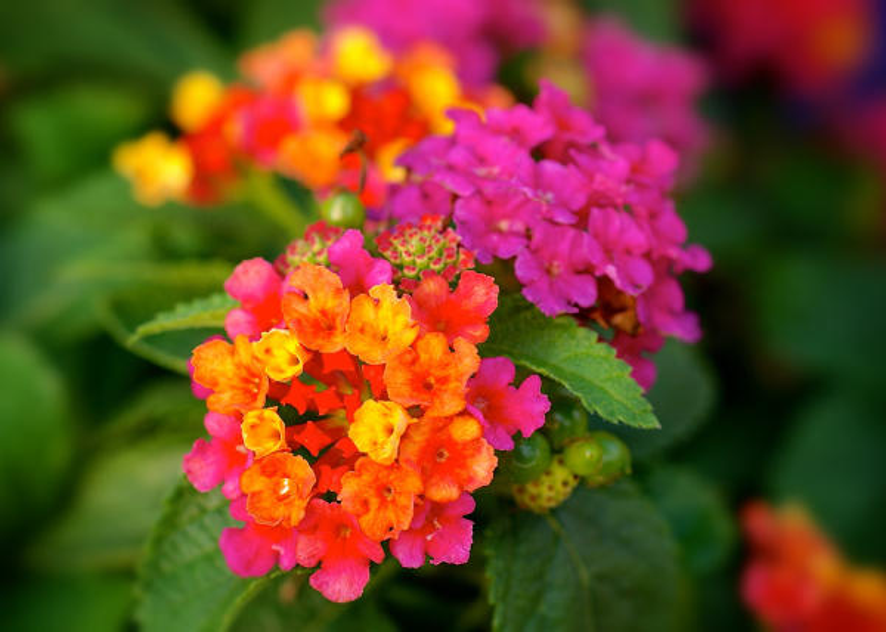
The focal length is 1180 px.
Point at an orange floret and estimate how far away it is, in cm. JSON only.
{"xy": [449, 455], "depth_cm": 9.4}
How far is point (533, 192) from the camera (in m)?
0.104
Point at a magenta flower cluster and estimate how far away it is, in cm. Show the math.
Pixel: (563, 211)
Opposite edges: (430, 138), (699, 327)
Apparent size = √((699 - 430)² + (327 - 138)²) = 329 px
Actual size ≈ 3.0 cm
Depth = focal length · actual size / apparent size = 1180 · 3.0 / 329 = 10.8 cm
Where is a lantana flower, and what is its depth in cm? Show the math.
Pixel: (356, 421)
Opposite edges: (244, 575), (468, 270)
Apparent size = √((468 - 244)² + (575 - 270)²) = 378 px
Actual size ≈ 3.0 cm
Depth = focal length · actual size / apparent size = 1180 · 3.0 / 378 = 9.4 cm
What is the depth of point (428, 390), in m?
0.093
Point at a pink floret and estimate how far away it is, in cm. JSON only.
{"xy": [335, 551], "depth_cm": 9.5}
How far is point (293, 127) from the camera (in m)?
0.141
